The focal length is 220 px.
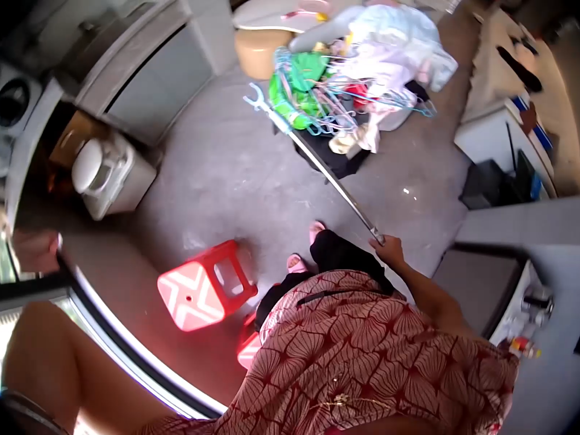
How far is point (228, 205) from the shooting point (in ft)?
4.12

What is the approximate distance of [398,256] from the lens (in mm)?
523

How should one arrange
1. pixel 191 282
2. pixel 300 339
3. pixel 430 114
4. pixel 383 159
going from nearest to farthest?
pixel 300 339
pixel 430 114
pixel 191 282
pixel 383 159

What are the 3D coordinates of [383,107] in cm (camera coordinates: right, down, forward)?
(35.5, -41.9, 72.2)

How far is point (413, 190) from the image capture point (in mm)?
1221

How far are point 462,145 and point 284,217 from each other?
1.34 meters

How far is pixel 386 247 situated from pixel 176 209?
116.6 centimetres

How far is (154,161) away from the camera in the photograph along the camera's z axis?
1.23 metres

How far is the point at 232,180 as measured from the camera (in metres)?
1.27

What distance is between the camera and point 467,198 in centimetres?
119.2

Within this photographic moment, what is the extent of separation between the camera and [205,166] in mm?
1250

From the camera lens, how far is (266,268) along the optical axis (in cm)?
125.5

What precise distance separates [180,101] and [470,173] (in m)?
2.06

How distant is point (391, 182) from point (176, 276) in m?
1.25

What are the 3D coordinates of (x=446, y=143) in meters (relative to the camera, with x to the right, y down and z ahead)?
(1.068, -0.510, 1.186)

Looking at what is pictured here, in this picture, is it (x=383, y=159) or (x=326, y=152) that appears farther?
(x=383, y=159)

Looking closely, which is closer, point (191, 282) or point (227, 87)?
point (191, 282)

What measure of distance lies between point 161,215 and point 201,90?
2.845 feet

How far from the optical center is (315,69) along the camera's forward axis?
0.68m

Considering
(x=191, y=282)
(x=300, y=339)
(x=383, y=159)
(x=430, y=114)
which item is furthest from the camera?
(x=383, y=159)

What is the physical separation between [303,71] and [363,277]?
0.71 m

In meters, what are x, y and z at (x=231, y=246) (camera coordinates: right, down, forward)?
(-0.334, 0.163, 1.238)
